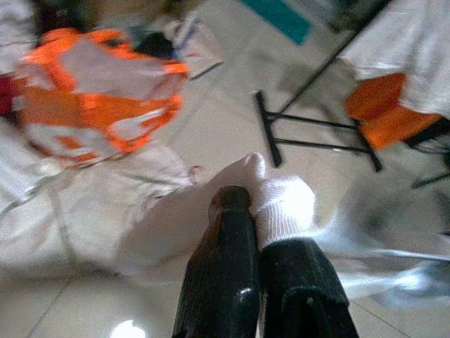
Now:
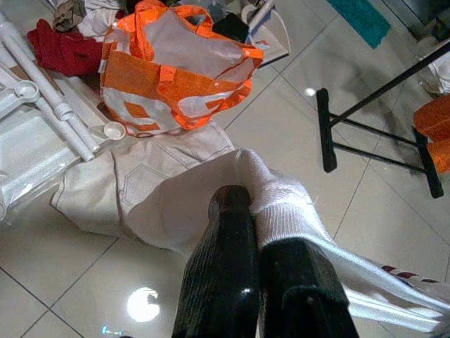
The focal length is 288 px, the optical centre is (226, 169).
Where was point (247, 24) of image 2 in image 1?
[171, 40]
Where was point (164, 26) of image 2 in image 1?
[80, 54]
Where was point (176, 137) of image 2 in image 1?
[118, 162]
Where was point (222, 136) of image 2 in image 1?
[165, 152]
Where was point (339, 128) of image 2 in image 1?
[281, 125]
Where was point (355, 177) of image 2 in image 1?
[303, 167]
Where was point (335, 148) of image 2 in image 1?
[279, 144]
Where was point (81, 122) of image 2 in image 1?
[10, 164]
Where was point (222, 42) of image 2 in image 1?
[144, 61]
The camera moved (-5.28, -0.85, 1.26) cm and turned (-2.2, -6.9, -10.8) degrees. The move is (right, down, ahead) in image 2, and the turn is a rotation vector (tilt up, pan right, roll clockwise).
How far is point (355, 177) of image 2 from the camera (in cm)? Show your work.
Same point in image 1: (303, 167)
Lens distortion: small
Without the rotation = (303, 167) rotated by (2.2, 6.9, 10.8) degrees = (341, 174)
Shift in x = 341 - 355 = -14 px
Pixels from centre = 341 - 226 = 115 px
Depth = (focal length * move right - pixels from centre * move ahead) / shift = (288 * (-5.28) - 115 * 1.26) / (-14) = (-1520.64 - 144.9) / (-14) = -1665.54 / (-14) = 119.0 cm
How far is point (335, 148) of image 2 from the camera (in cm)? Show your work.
Same point in image 1: (279, 144)
Lens distortion: small
Without the rotation = (279, 144) rotated by (2.2, 6.9, 10.8) degrees = (321, 146)
Shift in x = 321 - 335 = -14 px
Pixels from centre = 321 - 226 = 95 px
Depth = (focal length * move right - pixels from centre * move ahead) / shift = (288 * (-5.28) - 95 * 1.26) / (-14) = (-1520.64 - 119.7) / (-14) = -1640.34 / (-14) = 117.2 cm
